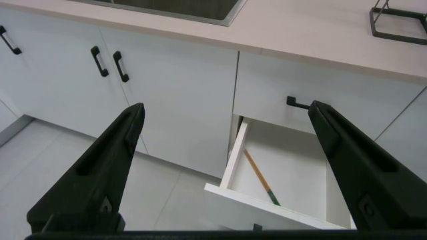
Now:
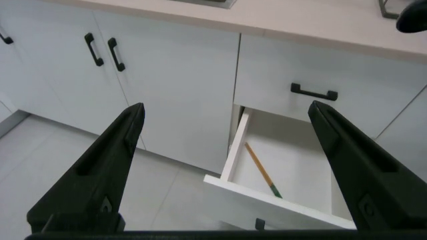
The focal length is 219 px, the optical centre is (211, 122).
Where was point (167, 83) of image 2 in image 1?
[169, 93]
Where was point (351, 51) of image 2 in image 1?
[343, 69]
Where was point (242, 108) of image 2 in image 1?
[241, 117]
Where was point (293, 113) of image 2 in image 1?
[290, 123]
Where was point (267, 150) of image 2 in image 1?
[265, 157]
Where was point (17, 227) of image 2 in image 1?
[24, 230]
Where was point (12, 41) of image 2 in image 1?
[20, 52]
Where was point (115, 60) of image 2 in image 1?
[120, 71]
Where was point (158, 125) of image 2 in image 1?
[160, 132]
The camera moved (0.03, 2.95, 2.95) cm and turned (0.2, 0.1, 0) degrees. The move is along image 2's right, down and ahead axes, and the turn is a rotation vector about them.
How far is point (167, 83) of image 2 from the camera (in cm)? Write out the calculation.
In image 1: (169, 93)
Lens distortion: small
Without the rotation = (169, 93) rotated by (-0.2, -0.1, 0) degrees = (169, 94)
Disparity in y = 94 − 83 = 11 px
Pixels from centre = 94 − 122 = -28 px
Depth = (focal length × move down − pixels from centre × move ahead) / disparity = (219 × 2.95 − (-28) × 2.95) / 11 = (646.05 − (-82.6)) / 11 = 728.65 / 11 = 66.2 cm
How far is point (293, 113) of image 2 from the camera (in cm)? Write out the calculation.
In image 1: (290, 123)
Lens distortion: small
Without the rotation = (290, 123) rotated by (-0.2, -0.1, 0) degrees = (290, 124)
Disparity in y = 124 − 113 = 11 px
Pixels from centre = 124 − 122 = 2 px
Depth = (focal length × move down − pixels from centre × move ahead) / disparity = (219 × 2.95 − 2 × 2.95) / 11 = (646.05 − 5.9) / 11 = 640.15 / 11 = 58.2 cm
